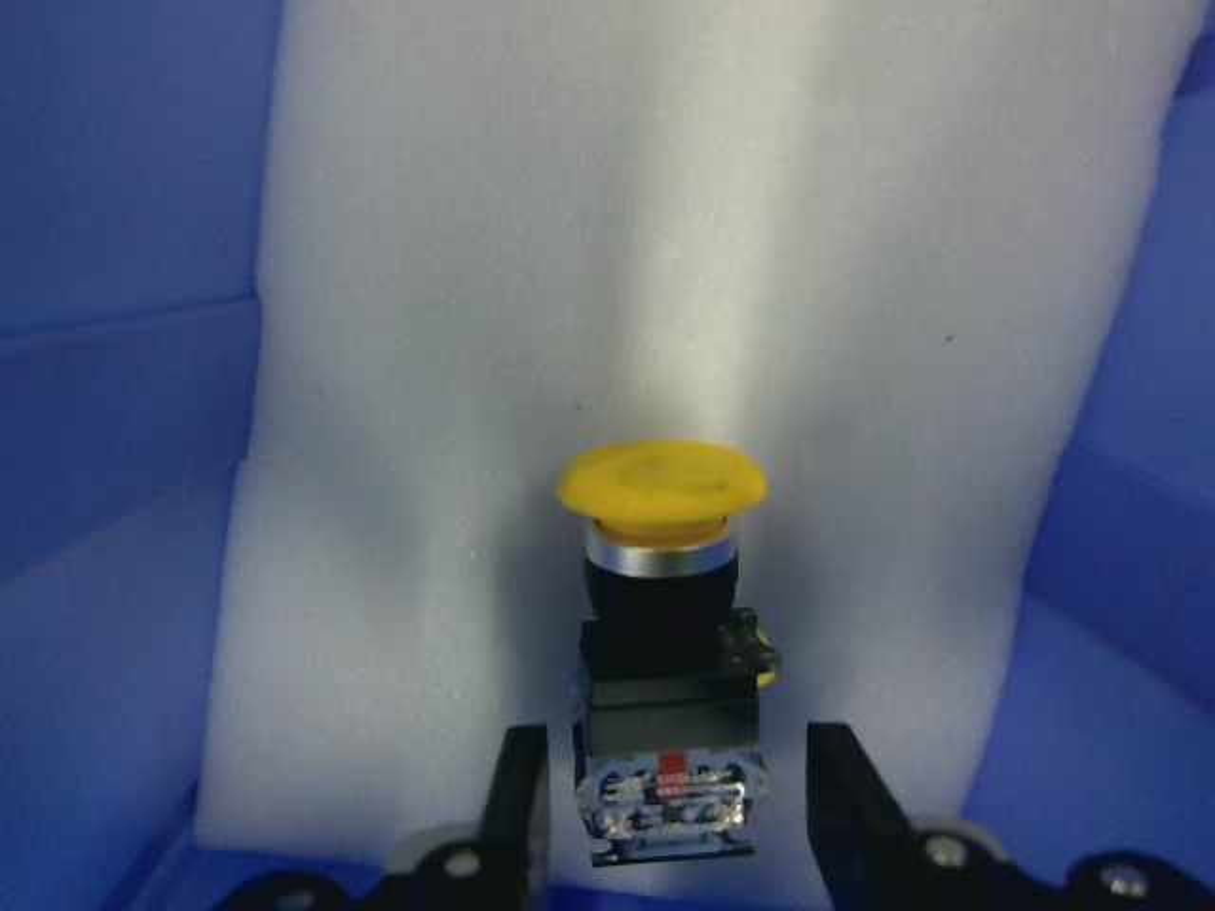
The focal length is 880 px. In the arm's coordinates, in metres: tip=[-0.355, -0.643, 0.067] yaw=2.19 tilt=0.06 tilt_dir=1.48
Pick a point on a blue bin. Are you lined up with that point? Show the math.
Blue bin: pixel (133, 103)
Where the gripper would land: (673, 758)
Offset right in the image ≈ -0.076 m
Offset up in the image ≈ 0.113 m
Image right, in the arm's axes = (cos(yaw), sin(yaw)) = (cos(2.19), sin(2.19)) = (-0.580, 0.814)
Image up, in the arm's axes = (-sin(yaw), cos(yaw)) = (-0.814, -0.580)
Move = offset right · image right + offset up · image up = -0.076 · (-0.580, 0.814) + 0.113 · (-0.814, -0.580) = (-0.048, -0.127) m
New position = tip + move = (-0.355, -0.643) + (-0.048, -0.127) = (-0.403, -0.770) m
Length of the move = √((-0.048)² + (-0.127)²) = 0.136 m
Lined up (within 0.02 m)? 0.136 ≥ 0.02, so no
